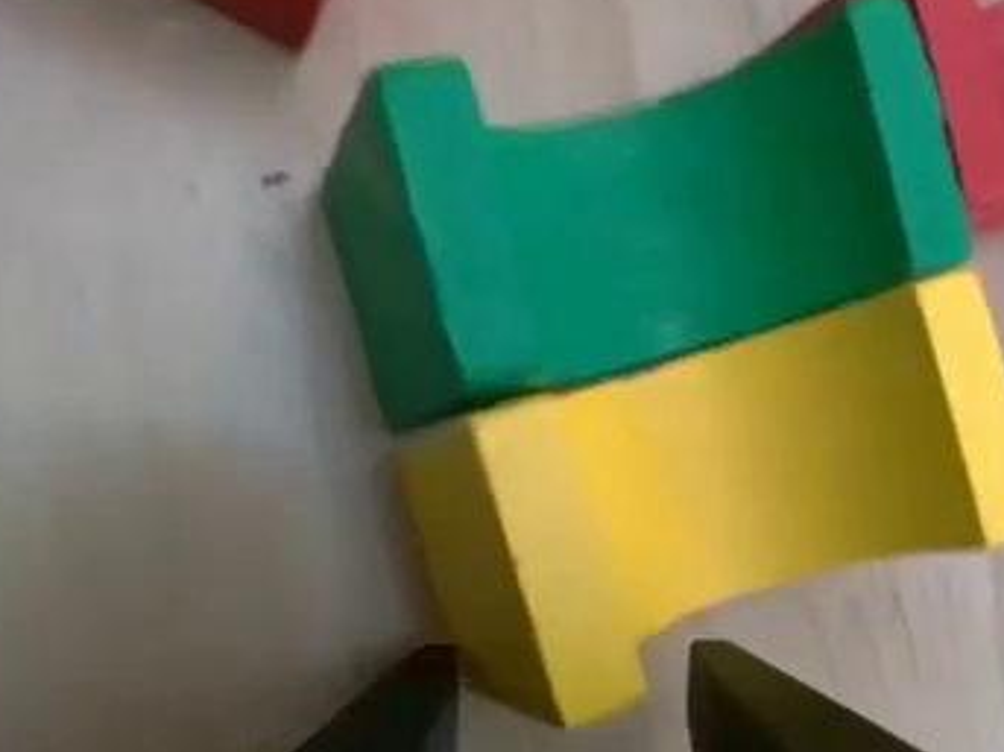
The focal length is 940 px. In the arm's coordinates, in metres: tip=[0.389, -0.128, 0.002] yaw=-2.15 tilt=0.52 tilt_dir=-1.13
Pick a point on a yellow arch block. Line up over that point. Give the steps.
Yellow arch block: at (624, 501)
Where the gripper would land: (566, 671)
Error right in the image ~ 0.003 m
Error up in the image ~ 0.019 m
Image right, in the arm's axes = (cos(yaw), sin(yaw)) = (cos(-2.15), sin(-2.15)) = (-0.547, -0.837)
Image up, in the arm's axes = (-sin(yaw), cos(yaw)) = (0.837, -0.547)
Move = error right * image right + error up * image up = 0.003 * (-0.547, -0.837) + 0.019 * (0.837, -0.547) = (0.014, -0.013) m
New position = tip + move = (0.389, -0.128) + (0.014, -0.013) = (0.403, -0.141) m
Length of the move = sqrt(0.014**2 + (-0.013)**2) = 0.019 m
Already lined up (within 0.02 m)? 0.019 < 0.02, so yes
